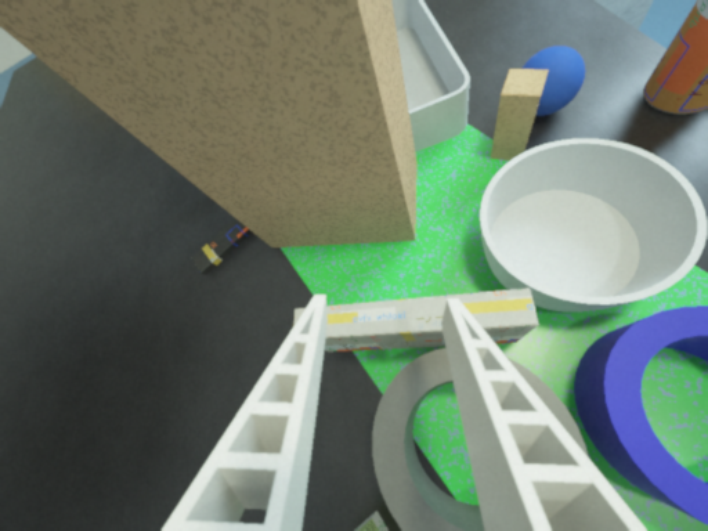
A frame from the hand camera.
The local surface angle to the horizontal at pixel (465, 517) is 90°.
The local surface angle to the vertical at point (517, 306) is 90°.
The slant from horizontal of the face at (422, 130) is 90°.
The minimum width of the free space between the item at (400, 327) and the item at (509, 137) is 14.6cm.
